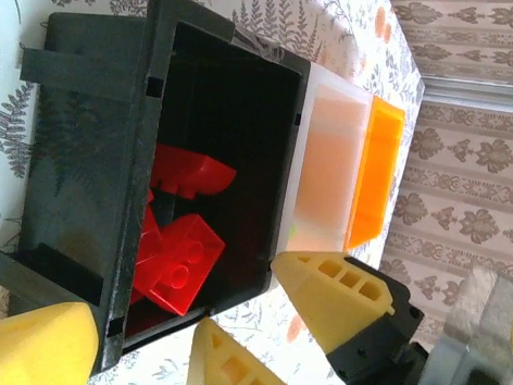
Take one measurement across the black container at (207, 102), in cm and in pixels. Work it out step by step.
Physical span ≈ 12.9 cm
Edge pixels: (31, 161), (282, 208)
Span in the image = √((282 − 31)² + (208 − 161)²) = 255 px
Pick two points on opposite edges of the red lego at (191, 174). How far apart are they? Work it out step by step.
Physical span ≈ 2.6 cm
Edge pixels: (186, 198), (197, 154)
Span in the image = √((197 − 186)² + (198 − 154)²) = 45 px
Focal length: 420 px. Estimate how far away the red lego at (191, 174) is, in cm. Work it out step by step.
Depth = focal length × physical span ÷ span in the image = 420 × 2.6 ÷ 45 = 24.3 cm
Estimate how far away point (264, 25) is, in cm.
33.4
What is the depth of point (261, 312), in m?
0.43
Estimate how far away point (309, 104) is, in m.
0.26
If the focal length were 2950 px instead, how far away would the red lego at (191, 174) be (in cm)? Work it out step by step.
Depth = focal length × physical span ÷ span in the image = 2950 × 2.6 ÷ 45 = 170.4 cm
